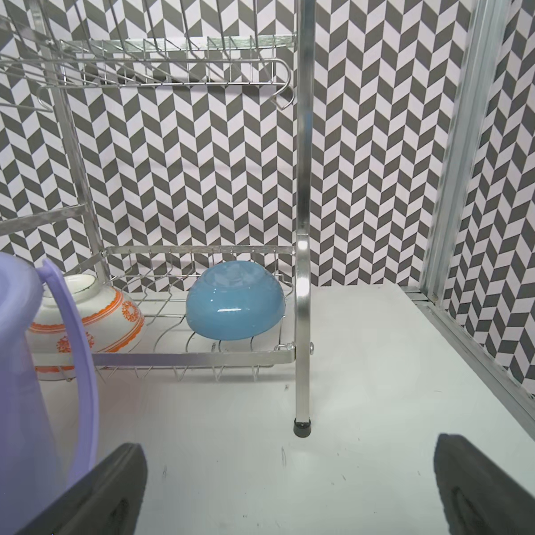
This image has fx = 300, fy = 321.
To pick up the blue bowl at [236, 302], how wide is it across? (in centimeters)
Probably around 10.4 centimeters.

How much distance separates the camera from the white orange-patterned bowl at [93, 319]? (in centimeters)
26.5 centimeters or so.

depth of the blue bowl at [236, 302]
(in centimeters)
30.1 centimeters from the camera.

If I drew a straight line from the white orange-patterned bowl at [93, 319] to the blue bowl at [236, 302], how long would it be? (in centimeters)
roughly 12.9 centimeters

